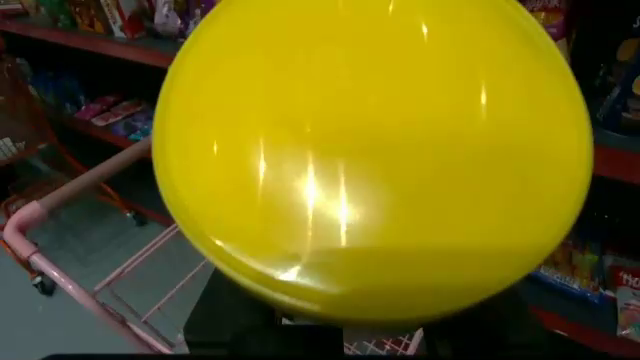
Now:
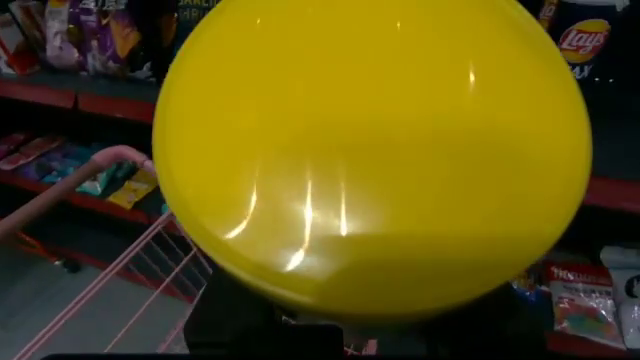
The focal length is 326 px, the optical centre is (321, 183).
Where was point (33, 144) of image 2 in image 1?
[121, 106]
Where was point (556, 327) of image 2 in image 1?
[619, 333]
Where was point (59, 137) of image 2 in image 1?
[143, 101]
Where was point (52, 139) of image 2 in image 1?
[137, 103]
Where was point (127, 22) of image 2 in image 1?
out of view
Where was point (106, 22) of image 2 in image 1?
out of view
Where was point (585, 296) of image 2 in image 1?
out of view
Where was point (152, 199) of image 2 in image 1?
hidden
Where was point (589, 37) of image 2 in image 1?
out of view
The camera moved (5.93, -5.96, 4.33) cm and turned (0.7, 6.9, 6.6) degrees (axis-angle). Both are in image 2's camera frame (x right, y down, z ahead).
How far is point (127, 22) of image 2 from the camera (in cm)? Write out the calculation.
Match in image 1: out of view, so can't triangulate
Depth by eye ≈ 78.4 cm
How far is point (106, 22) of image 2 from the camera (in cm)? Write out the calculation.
Match in image 1: out of view, so can't triangulate
Depth by eye ≈ 80.3 cm
